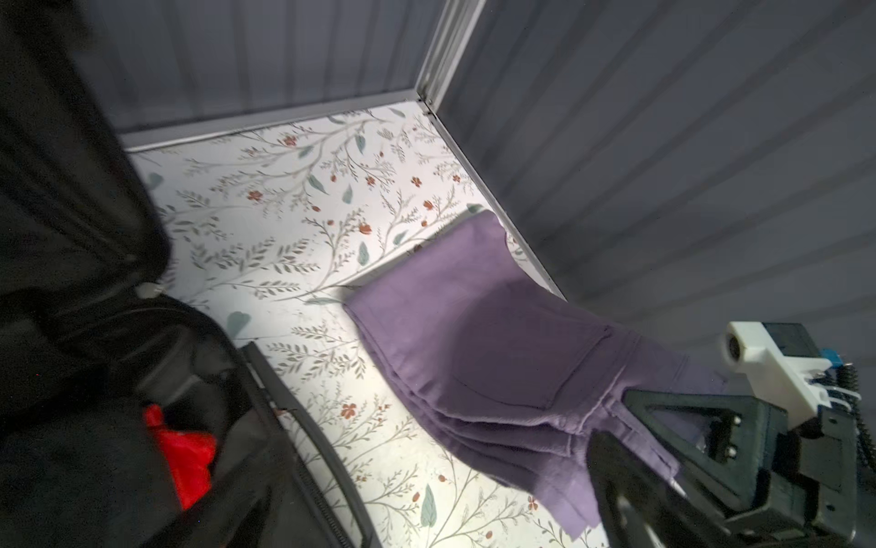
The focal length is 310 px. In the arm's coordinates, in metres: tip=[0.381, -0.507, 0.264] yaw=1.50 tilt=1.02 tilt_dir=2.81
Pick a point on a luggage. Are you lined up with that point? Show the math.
Luggage: pixel (105, 349)
Where the gripper would land if lowered straight down: (334, 455)
Offset right in the image ~ -0.161 m
Offset up in the image ~ 0.057 m
Image right, in the arm's axes = (cos(yaw), sin(yaw)) = (cos(1.50), sin(1.50)) = (0.071, 0.997)
Image up, in the arm's axes = (-sin(yaw), cos(yaw)) = (-0.997, 0.071)
Move = offset right * image right + offset up * image up = -0.161 * (0.071, 0.997) + 0.057 * (-0.997, 0.071) = (-0.068, -0.156) m
New position = tip + move = (0.381, -0.507) + (-0.068, -0.156) = (0.313, -0.663) m
Distance to move = sqrt((-0.068)**2 + (-0.156)**2) = 0.170 m
Lined up (within 0.02 m)? 0.170 >= 0.02, so no
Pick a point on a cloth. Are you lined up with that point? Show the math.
Cloth: pixel (509, 371)
Where the gripper would land if lowered straight down: (334, 455)
Offset right in the image ~ 0.141 m
Offset up in the image ~ 0.063 m
Image right, in the arm's axes = (cos(yaw), sin(yaw)) = (cos(1.50), sin(1.50)) = (0.071, 0.997)
Image up, in the arm's axes = (-sin(yaw), cos(yaw)) = (-0.997, 0.071)
Move = offset right * image right + offset up * image up = 0.141 * (0.071, 0.997) + 0.063 * (-0.997, 0.071) = (-0.053, 0.145) m
New position = tip + move = (0.381, -0.507) + (-0.053, 0.145) = (0.328, -0.362) m
Distance to move = sqrt((-0.053)**2 + 0.145**2) = 0.154 m
Lined up (within 0.02 m)? 0.154 >= 0.02, so no
